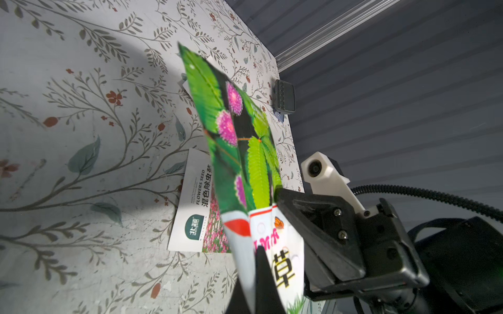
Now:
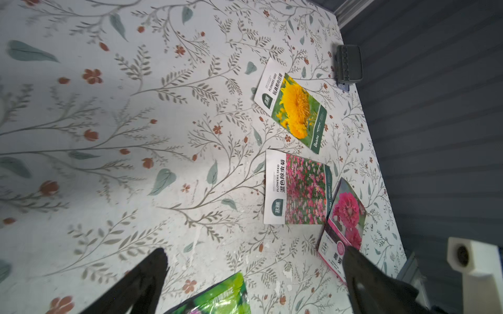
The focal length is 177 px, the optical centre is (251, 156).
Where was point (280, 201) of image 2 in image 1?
[200, 218]
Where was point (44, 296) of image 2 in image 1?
out of view
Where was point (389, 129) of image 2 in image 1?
hidden
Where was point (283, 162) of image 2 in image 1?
[210, 168]
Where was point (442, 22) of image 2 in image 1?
[349, 85]
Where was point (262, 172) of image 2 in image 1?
[179, 175]
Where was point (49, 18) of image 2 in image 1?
out of view
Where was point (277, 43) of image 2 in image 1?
[220, 48]
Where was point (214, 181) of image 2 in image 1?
[85, 169]
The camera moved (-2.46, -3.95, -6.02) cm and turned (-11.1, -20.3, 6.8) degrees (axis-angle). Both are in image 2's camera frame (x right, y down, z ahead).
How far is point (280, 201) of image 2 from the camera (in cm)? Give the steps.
Same point in image 1: (200, 218)
Lens distortion: small
With the camera's turn undone = (200, 218) rotated by (11.1, 20.3, -6.8) degrees = (270, 182)
Disparity in y = 182 - 201 = -19 px
Pixels from centre = 182 - 156 = 26 px
Depth = (focal length × move down - pixels from centre × move ahead) / disparity = (177 × (-3.95) - 26 × (-6.02)) / (-19) = (-699.15 - (-156.52)) / (-19) = -542.63 / (-19) = 28.6 cm
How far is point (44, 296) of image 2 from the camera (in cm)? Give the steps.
Same point in image 1: out of view, so can't triangulate
Depth by eye ≈ 14.1 cm
